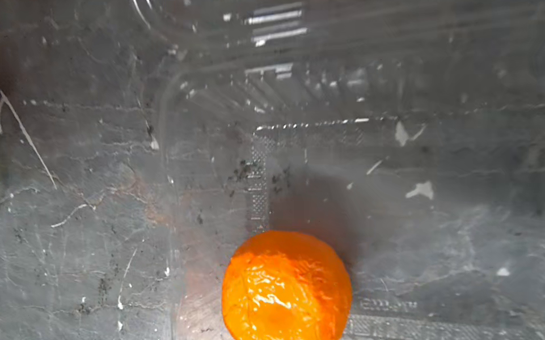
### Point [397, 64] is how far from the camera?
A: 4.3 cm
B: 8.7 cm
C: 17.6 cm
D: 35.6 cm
C

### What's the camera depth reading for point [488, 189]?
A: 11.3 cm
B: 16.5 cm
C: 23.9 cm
B

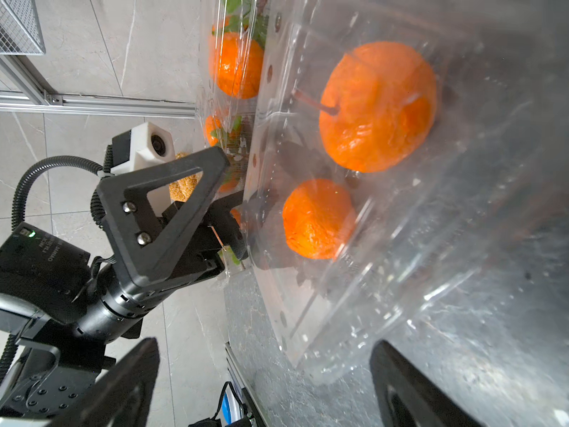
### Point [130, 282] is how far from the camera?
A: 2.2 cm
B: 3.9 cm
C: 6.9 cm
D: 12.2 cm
D

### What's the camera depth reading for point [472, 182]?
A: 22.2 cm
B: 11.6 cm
B

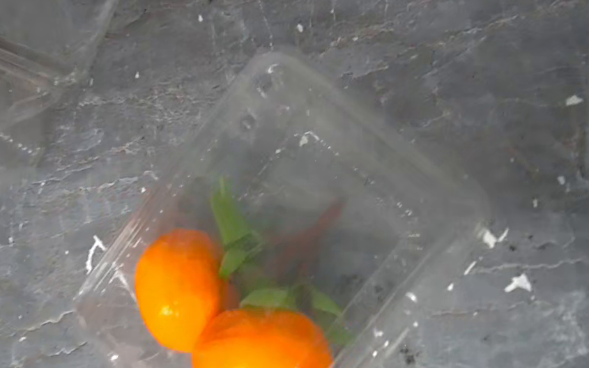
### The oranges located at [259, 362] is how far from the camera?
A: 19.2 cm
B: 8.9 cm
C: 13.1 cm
A

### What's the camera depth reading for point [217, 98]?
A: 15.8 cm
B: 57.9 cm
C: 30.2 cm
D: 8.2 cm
C

